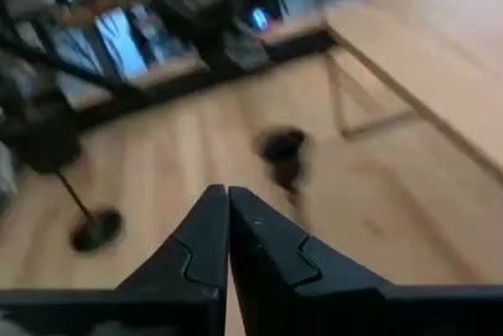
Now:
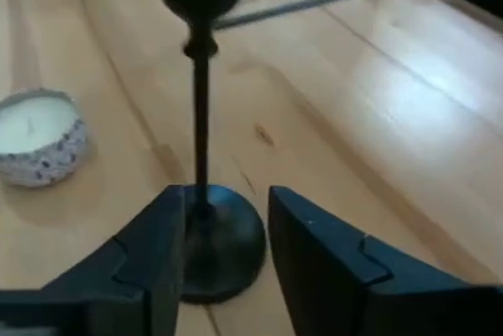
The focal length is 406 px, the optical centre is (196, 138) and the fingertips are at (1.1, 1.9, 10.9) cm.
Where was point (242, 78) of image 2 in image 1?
[360, 178]
